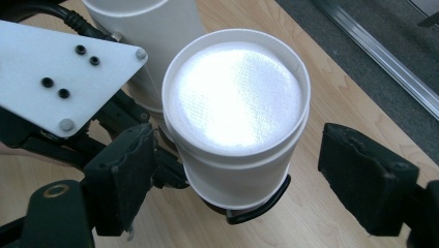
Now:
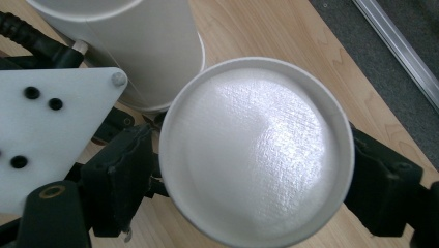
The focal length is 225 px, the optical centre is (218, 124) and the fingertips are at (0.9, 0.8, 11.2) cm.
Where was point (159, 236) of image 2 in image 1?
out of view
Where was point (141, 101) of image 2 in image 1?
[157, 100]
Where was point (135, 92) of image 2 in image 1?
[152, 87]
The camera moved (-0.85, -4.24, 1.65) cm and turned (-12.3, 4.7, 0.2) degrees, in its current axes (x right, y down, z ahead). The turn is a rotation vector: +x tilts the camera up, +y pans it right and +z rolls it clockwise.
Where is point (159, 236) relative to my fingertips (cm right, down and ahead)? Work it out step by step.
Same point in image 1: out of view, so can't triangulate
Estimated depth ≈ 29.6 cm
Right of the camera = (x - centre x) * depth / focal length = (159 - 218) * 29.6 / 225 = -7.8 cm
Down from the camera = (y - centre y) * depth / focal length = (236 - 124) * 29.6 / 225 = 14.7 cm
From the fingertips = (right, down, depth) - fingertips = (-7.8, 14.7, 29.6) - (0.9, 0.8, 11.2) = (-8.7, 13.9, 18.4) cm
Between the fingers? no
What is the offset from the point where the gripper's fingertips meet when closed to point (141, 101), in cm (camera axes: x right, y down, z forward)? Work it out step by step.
Same point in image 1: (157, 100)
Lens distortion: small
Without the rotation = (157, 100) rotated by (12.3, -4.7, -0.2) degrees = (133, 48)
Shift in y = 48 - 101 = -53 px
Pixels from centre = 48 - 124 = -76 px
Depth = (focal length * move down - pixels from centre * move ahead) / shift = (225 * (-4.24) - (-76) * 1.65) / (-53) = (-954 - (-125.4)) / (-53) = -828.6 / (-53) = 15.6 cm
Right of the camera = (x - centre x) * depth / focal length = (141 - 218) * 15.6 / 225 = -5.3 cm
Down from the camera = (y - centre y) * depth / focal length = (101 - 124) * 15.6 / 225 = -1.6 cm
From the fingertips = (right, down, depth) - fingertips = (-5.3, -1.6, 15.6) - (0.9, 0.8, 11.2) = (-6.2, -2.4, 4.4) cm
Between the fingers? no
